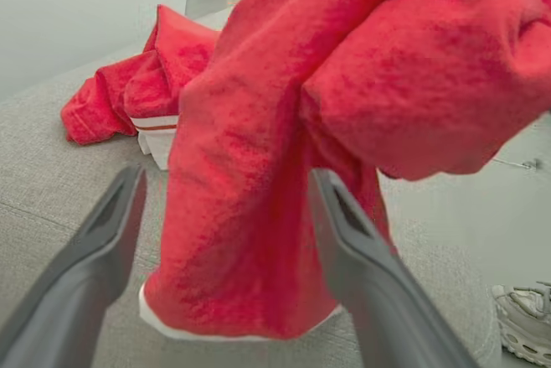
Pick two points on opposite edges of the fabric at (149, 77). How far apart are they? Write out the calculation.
Physical size ≈ 14.4 cm
Edge pixels: (86, 143), (202, 25)
Apparent size = √((202 − 86)² + (143 − 25)²) = 165 px
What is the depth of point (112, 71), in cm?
37.3
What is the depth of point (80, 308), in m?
0.07
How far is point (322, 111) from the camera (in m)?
0.13
